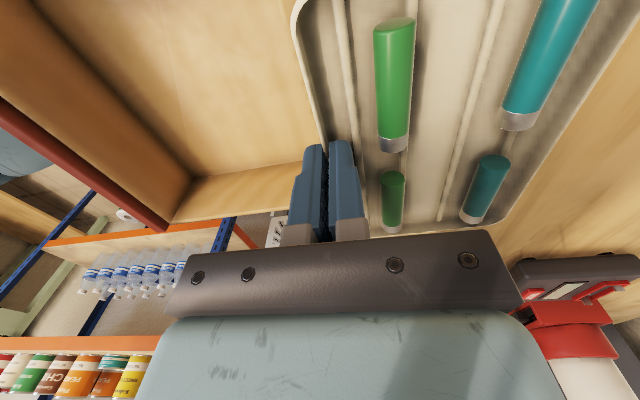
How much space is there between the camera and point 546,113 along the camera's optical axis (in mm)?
106

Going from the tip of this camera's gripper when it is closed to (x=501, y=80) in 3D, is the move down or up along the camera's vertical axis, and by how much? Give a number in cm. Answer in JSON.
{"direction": "up", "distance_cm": 3.3}

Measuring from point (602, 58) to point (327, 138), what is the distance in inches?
4.20

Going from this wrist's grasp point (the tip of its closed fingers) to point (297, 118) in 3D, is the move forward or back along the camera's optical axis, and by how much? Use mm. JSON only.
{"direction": "forward", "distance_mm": 172}

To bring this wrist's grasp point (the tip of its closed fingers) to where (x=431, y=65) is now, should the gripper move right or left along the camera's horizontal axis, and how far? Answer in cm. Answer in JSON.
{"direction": "right", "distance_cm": 3.8}

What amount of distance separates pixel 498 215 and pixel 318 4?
169 millimetres

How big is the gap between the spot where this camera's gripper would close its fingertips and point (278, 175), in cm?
22.9

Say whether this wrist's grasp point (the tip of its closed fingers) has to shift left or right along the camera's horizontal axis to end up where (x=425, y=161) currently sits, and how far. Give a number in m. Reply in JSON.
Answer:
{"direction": "right", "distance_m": 0.053}

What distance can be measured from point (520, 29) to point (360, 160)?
3.06 inches

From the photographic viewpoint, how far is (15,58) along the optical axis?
0.660 feet

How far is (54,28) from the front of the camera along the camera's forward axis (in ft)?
0.76

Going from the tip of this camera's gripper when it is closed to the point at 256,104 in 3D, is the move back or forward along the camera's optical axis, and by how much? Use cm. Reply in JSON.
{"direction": "forward", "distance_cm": 15.8}

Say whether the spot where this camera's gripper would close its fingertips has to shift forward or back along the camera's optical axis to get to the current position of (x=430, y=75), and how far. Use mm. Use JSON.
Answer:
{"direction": "back", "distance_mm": 35}

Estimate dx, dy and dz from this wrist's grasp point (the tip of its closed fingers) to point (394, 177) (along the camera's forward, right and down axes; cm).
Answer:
(-0.2, 3.5, 0.5)

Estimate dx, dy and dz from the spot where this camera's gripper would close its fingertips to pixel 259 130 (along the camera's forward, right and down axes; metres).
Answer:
(0.188, -0.093, -0.080)

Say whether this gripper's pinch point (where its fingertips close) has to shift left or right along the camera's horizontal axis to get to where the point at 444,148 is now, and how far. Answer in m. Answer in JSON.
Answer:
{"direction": "right", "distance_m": 0.060}

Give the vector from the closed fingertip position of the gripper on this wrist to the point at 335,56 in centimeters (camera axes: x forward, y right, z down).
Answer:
(-4.0, -0.1, -3.9)

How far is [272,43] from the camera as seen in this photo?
236 millimetres

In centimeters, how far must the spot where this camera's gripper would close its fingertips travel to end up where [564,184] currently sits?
20.1

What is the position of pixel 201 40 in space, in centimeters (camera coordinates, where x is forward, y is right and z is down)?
(23.6, -12.4, -16.7)
